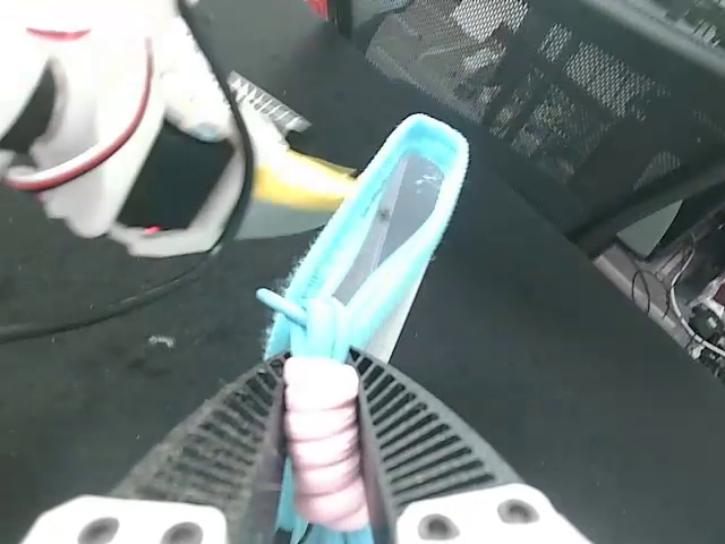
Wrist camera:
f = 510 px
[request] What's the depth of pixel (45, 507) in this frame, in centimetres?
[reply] Estimated at 28.2 cm.
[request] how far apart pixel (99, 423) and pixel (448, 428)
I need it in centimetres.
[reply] I get 28.4 cm.
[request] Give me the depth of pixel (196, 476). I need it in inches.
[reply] Roughly 3.4 in from the viewpoint.
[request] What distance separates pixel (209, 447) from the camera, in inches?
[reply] About 3.7 in.
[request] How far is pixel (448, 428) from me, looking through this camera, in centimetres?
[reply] Close to 9.9 cm.
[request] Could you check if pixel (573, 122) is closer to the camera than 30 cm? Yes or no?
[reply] No
